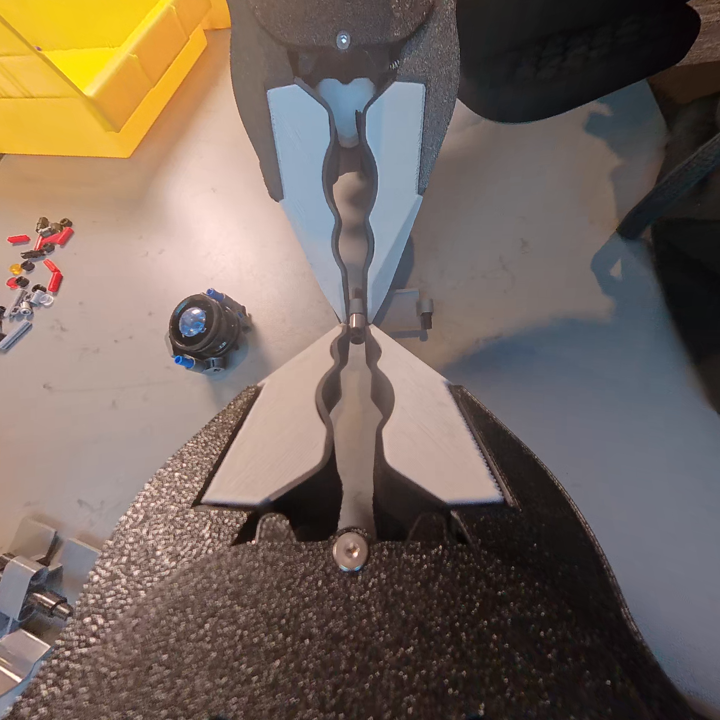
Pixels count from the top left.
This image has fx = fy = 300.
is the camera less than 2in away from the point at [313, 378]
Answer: No.
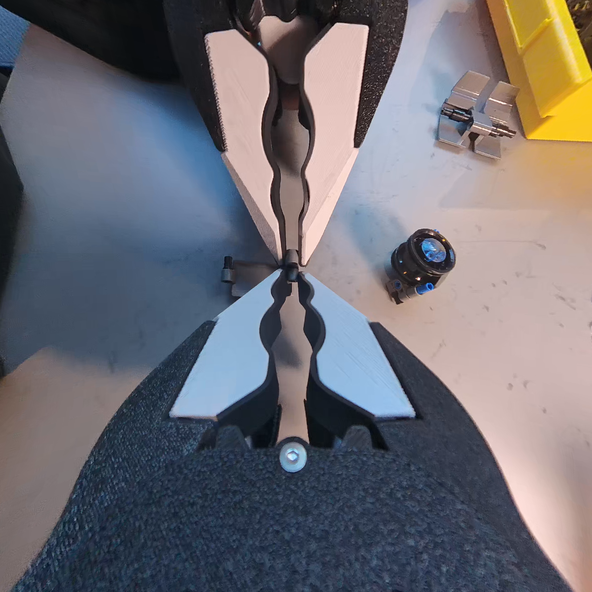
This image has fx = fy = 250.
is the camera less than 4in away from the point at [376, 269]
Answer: No.
